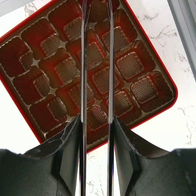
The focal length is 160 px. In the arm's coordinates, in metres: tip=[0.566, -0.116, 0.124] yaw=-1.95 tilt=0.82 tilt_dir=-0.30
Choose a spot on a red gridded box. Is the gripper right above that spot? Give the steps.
Red gridded box: pixel (30, 82)
Where the gripper would land: (103, 108)
Error right in the picture ≈ -0.109 m
Error up in the picture ≈ 0.043 m
Picture right, in the arm's axes = (cos(yaw), sin(yaw)) = (cos(-1.95), sin(-1.95)) = (-0.370, -0.929)
Picture up, in the arm's axes = (-sin(yaw), cos(yaw)) = (0.929, -0.370)
Move = error right * picture right + error up * picture up = -0.109 * (-0.370, -0.929) + 0.043 * (0.929, -0.370) = (0.080, 0.085) m
Goal = tip + move = (0.566, -0.116) + (0.080, 0.085) = (0.646, -0.031) m
Distance to move = sqrt(0.080^2 + 0.085^2) = 0.117 m
Lined up (within 0.02 m)? 0.117 >= 0.02, so no
